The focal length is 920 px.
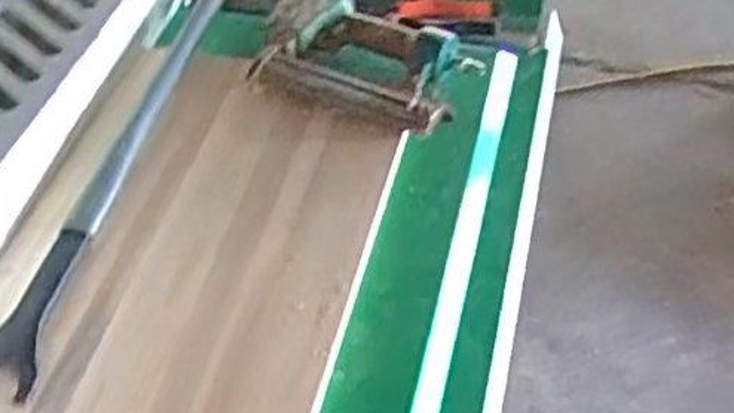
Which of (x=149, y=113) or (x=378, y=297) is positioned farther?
(x=149, y=113)

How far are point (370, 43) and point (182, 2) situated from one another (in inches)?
8.92

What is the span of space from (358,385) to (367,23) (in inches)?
16.76

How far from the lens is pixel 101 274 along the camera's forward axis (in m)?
0.77

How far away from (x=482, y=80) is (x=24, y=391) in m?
0.55

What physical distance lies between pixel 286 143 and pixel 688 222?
127.5cm

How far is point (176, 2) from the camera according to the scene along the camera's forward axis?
104.8 centimetres

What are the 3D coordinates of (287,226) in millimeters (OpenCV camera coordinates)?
(-72, 18, 833)

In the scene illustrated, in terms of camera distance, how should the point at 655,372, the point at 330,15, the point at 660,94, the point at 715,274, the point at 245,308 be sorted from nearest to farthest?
the point at 245,308, the point at 330,15, the point at 655,372, the point at 715,274, the point at 660,94

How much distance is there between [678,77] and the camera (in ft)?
7.44

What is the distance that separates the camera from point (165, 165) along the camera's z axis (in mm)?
857

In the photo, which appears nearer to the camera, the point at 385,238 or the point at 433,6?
the point at 385,238

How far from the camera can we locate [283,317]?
0.76 meters

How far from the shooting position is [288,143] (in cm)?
91.0

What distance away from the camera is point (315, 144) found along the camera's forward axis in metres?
0.92

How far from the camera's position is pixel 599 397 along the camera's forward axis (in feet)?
5.25

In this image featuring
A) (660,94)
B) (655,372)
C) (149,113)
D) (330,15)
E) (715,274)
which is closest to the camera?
(149,113)

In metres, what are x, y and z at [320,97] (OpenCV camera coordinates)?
(-0.048, -0.113, 0.952)

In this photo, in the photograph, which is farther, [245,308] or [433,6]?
[433,6]

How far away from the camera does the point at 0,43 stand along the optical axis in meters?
0.90

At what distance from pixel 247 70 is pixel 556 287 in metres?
0.96

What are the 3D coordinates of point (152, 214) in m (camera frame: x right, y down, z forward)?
(-0.191, 0.007, 0.822)

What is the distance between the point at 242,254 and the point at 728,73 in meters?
1.81
